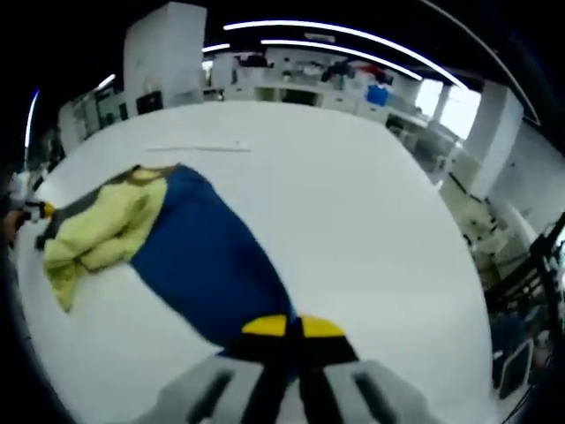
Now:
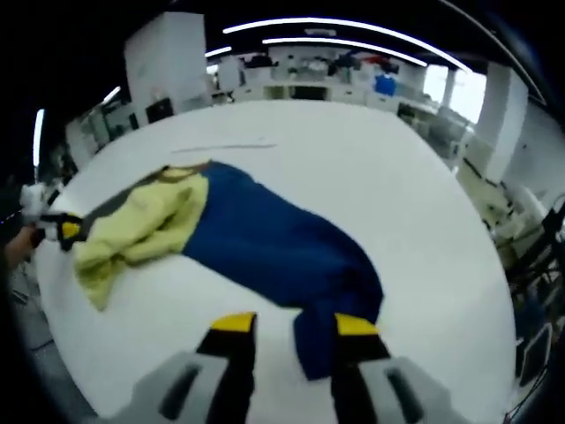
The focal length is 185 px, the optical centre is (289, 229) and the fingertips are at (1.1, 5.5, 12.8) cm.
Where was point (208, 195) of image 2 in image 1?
[163, 205]
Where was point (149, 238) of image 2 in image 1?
[106, 244]
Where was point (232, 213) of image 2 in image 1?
[185, 225]
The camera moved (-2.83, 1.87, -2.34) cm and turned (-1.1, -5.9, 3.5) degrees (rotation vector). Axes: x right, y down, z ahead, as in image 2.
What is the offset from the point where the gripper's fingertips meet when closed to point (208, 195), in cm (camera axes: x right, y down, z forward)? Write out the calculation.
Match in image 1: (163, 205)
Lens distortion: too large to triangulate
Estimated depth ≈ 25.0 cm
Right of the camera ≈ -11.9 cm
Down from the camera ≈ -4.9 cm
Offset = (right, down, depth) − fingertips = (-11.9, -4.9, 25.0) − (1.1, 5.5, 12.8) = (-13.0, -10.4, 12.2) cm
Between the fingers? no
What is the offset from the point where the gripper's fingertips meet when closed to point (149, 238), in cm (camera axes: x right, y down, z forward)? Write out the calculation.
Match in image 1: (106, 244)
Lens distortion: too large to triangulate
Estimated depth ≈ 19.2 cm
Right of the camera ≈ -18.4 cm
Down from the camera ≈ 1.1 cm
Offset = (right, down, depth) − fingertips = (-18.4, 1.1, 19.2) − (1.1, 5.5, 12.8) = (-19.5, -4.4, 6.4) cm
Between the fingers? no
